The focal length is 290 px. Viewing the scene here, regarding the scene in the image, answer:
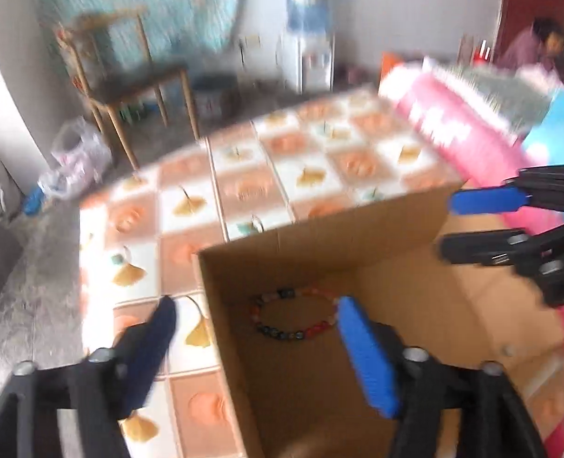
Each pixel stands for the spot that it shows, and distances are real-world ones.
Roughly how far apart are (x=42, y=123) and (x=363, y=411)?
5.513ft

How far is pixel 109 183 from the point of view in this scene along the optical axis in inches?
45.78

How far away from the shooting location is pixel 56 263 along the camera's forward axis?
2.901 ft

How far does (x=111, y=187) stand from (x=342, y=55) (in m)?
1.874

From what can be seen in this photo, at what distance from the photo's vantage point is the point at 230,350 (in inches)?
9.31

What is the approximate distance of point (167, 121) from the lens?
4.816 feet

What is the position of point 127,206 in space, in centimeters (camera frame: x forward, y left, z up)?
(42.4, 25.6, 3.8)

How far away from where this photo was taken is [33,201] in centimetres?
104.3

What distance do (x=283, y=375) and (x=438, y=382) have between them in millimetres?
239

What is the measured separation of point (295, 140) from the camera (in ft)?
1.710

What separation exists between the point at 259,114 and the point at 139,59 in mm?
817

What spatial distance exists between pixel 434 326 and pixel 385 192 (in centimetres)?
22.2

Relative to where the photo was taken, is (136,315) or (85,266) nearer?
(136,315)

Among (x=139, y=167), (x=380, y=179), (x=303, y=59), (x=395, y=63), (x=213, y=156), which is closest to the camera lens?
(x=380, y=179)

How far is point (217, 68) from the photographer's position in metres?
1.561

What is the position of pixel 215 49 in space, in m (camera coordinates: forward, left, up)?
(1.437, 0.377, 1.082)

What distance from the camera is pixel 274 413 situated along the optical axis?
9.60 inches

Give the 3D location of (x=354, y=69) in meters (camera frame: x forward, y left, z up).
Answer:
(1.762, -0.532, 1.126)

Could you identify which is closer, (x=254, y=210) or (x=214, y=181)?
(x=254, y=210)

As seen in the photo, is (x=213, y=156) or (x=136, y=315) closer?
(x=136, y=315)

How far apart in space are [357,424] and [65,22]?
1.826 metres

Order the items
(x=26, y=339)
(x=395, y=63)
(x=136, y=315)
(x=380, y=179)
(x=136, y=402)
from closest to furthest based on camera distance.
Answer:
(x=136, y=402), (x=136, y=315), (x=380, y=179), (x=26, y=339), (x=395, y=63)

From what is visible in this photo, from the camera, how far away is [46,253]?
90.9cm
